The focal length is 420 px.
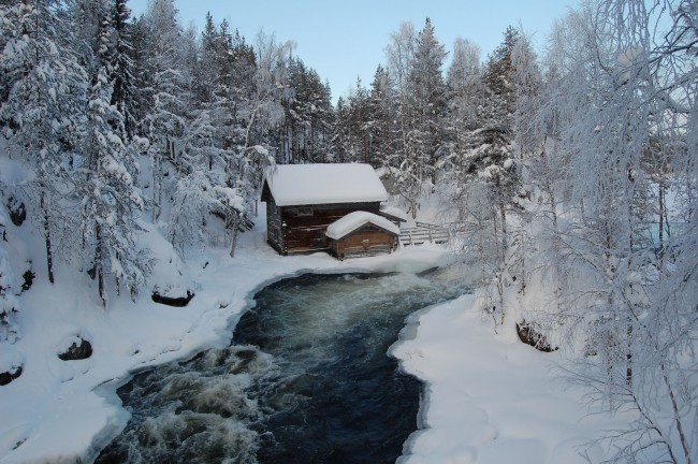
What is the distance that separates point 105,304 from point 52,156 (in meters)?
5.20

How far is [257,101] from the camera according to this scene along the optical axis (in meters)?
28.5

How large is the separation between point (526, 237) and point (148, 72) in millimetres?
30303

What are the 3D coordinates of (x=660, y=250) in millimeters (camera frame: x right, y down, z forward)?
(3768, 227, 5102)

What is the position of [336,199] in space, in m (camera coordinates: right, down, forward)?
(-0.85, -2.26, 29.16)

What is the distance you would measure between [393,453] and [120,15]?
28856 mm

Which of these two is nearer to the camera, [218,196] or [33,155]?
[33,155]

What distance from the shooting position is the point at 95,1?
24.0 meters

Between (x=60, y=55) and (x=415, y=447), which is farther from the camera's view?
(x=60, y=55)

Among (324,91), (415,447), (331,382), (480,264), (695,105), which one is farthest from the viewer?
(324,91)

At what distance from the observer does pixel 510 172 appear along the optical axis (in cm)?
1605

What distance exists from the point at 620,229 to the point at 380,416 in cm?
678

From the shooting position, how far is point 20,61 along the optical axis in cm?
1305

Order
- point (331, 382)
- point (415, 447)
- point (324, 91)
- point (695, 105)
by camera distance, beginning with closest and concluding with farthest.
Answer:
point (695, 105), point (415, 447), point (331, 382), point (324, 91)

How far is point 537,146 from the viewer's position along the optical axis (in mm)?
16203

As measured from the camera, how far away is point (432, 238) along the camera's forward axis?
32.1m

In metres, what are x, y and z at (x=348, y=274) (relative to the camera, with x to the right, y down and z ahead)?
(-0.03, 2.50, 24.91)

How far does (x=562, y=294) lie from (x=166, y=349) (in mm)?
12057

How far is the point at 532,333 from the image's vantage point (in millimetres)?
12234

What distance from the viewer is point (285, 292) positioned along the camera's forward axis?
21359 millimetres

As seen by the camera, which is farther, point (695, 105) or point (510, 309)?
point (510, 309)

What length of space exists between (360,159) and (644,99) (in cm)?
5088

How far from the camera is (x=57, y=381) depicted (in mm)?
11500
